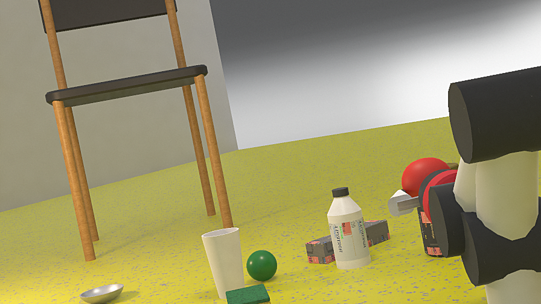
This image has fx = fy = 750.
1. How far away from the viewer does the bowl at [98, 299] sit?
1.42 m
2. the cup at [224, 259] or pixel [150, 84] nearer to camera
The cup at [224, 259]
3. Estimate, in the real 3D scene, the distance from the ball at [261, 265] to the cup at [224, 259].
0.09 m
4. camera to pixel [115, 286] distance pls
1.49 m
5. Between pixel [137, 229] and the bottle at [348, 231], what's closest to the camera?
The bottle at [348, 231]
6. Find the depth of the ball at [261, 265].
1.34 m
